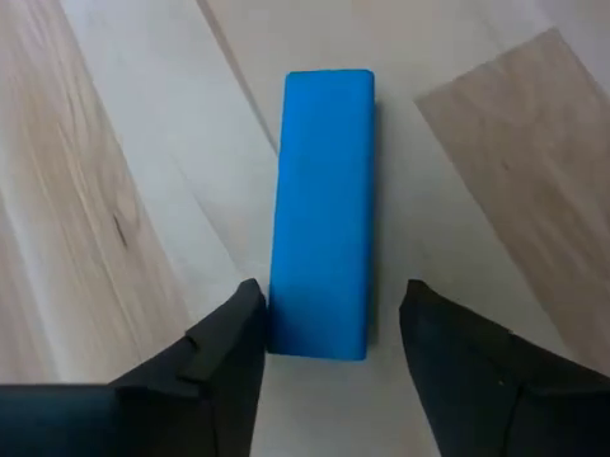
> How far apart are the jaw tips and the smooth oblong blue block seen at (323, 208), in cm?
roughly 2.6 centimeters
